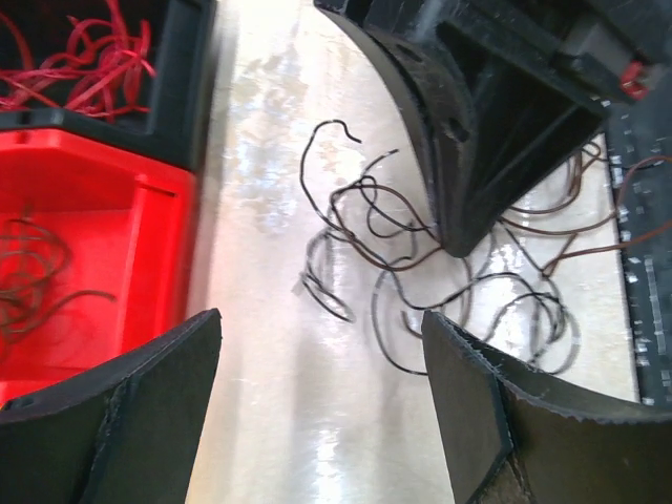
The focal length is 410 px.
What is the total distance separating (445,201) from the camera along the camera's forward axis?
0.165 metres

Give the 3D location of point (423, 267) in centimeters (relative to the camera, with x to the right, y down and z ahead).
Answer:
(4.4, 0.6, 22.2)

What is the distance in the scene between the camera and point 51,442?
0.061 meters

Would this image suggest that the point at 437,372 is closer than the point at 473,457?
No

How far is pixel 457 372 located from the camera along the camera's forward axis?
10.8 centimetres

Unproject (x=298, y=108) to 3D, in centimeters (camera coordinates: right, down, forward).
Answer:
(-2.8, -9.3, 25.8)

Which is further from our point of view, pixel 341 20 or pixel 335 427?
pixel 335 427

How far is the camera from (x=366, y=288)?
0.224m

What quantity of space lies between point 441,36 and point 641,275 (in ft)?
0.575

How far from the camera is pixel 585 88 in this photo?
4.83 inches

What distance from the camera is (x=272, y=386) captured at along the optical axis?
219 mm

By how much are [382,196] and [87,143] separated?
0.498ft

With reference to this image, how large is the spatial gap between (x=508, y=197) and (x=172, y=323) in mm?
174

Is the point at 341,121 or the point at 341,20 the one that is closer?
the point at 341,20

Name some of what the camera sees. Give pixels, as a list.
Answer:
- cables (424, 307)

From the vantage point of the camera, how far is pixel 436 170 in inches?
6.37

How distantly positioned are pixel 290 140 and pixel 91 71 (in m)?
0.143

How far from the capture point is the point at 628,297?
20.0 centimetres
